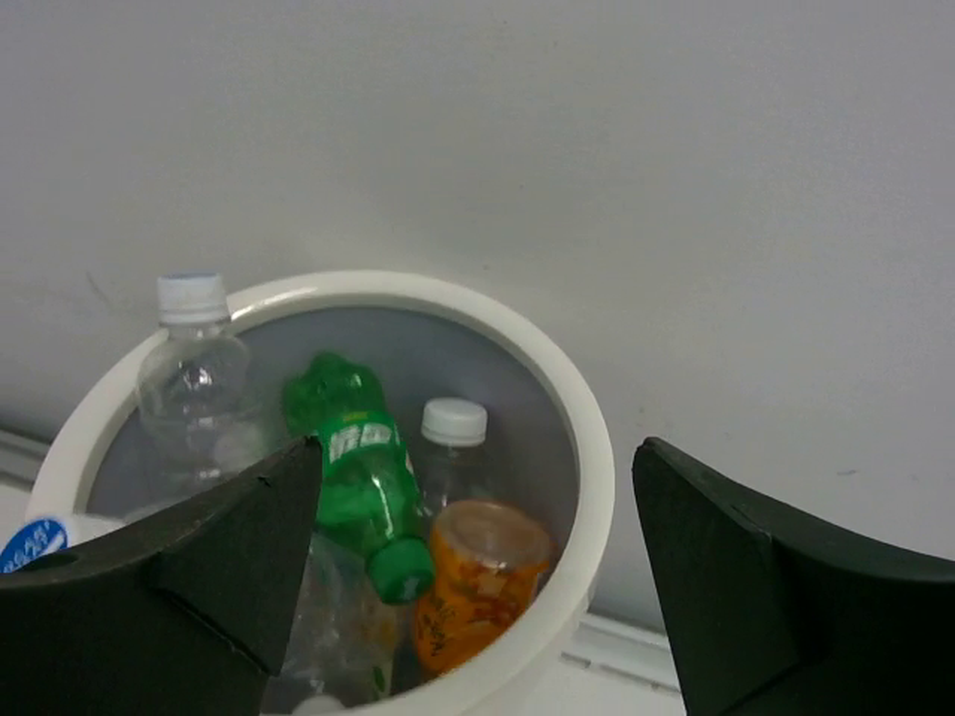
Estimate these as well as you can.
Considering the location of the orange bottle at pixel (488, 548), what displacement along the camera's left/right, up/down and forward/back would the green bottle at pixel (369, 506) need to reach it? 60 mm right; 20 mm down; 2 mm back
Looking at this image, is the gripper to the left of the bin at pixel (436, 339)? Nope
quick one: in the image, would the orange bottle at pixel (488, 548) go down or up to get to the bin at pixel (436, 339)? Up
